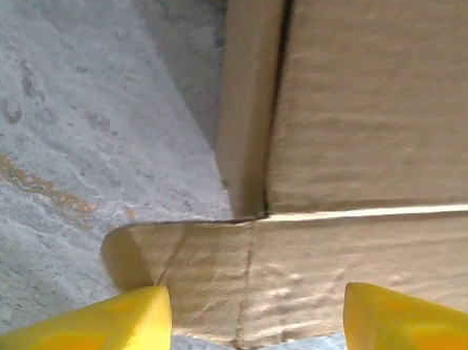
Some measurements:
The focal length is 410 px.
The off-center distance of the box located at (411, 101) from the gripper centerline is 3.5 centimeters right.
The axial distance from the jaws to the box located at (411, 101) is 2.0 centimeters.
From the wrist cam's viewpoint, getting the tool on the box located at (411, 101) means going up.
